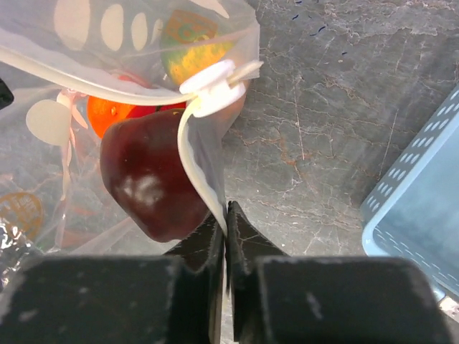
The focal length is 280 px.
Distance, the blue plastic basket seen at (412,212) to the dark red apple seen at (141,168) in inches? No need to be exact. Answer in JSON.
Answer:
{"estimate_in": 9}
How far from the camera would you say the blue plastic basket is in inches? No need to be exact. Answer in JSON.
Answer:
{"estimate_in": 10}
